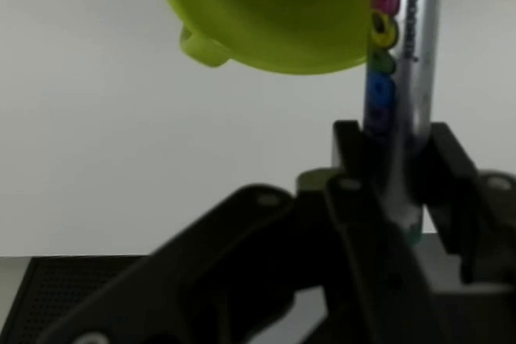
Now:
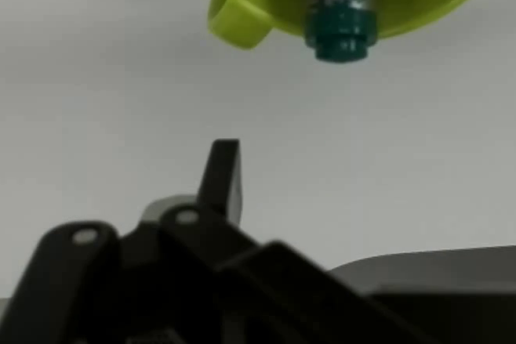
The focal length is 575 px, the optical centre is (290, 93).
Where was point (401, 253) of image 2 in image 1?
hidden
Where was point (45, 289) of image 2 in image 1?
on the gripper
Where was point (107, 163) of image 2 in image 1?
[85, 142]
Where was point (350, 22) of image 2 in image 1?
moved
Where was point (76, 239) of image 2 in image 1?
on the gripper
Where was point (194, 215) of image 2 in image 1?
on the gripper
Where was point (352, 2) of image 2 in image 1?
moved
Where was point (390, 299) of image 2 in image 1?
on the gripper
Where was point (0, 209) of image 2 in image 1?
out of view
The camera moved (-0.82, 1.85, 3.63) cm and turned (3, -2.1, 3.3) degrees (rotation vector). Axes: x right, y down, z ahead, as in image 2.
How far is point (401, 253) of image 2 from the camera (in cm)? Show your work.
Match in image 1: hidden, so can't triangulate
Depth by eye ≈ 43.8 cm
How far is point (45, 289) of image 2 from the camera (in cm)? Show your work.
Match in image 1: it moves with the camera, so can't triangulate
Depth by eye ≈ 9.4 cm
